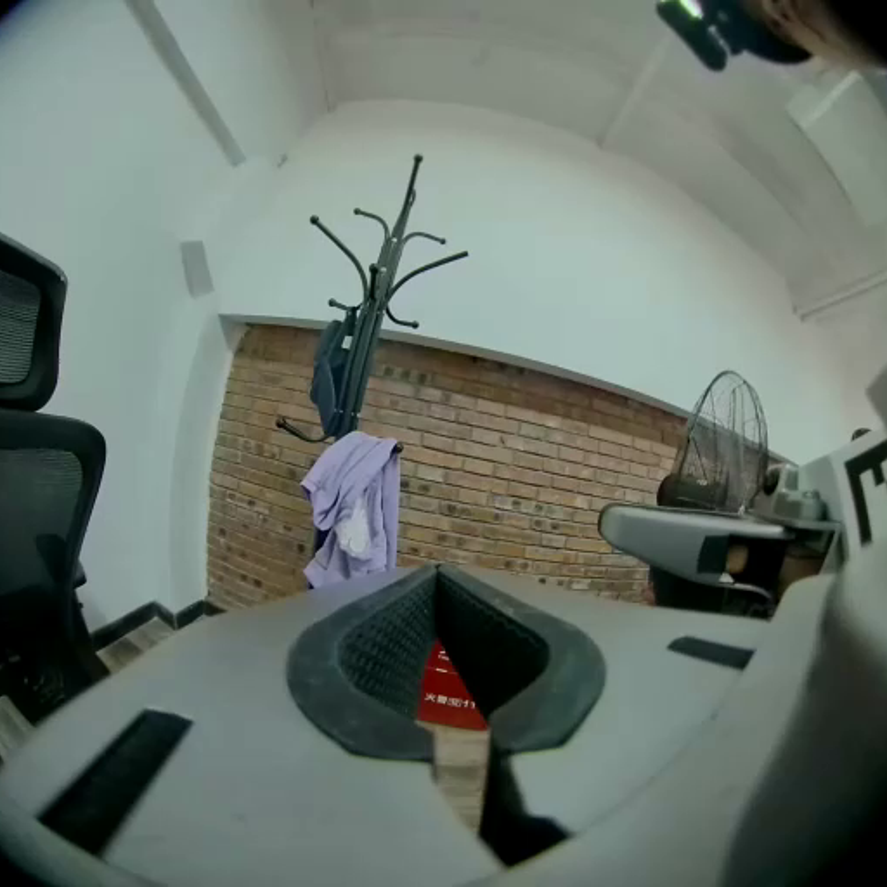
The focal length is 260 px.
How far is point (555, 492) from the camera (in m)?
0.944
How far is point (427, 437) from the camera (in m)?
0.958
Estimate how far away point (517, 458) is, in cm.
95.1
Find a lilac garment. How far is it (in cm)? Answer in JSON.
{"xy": [357, 470], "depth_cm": 46.2}
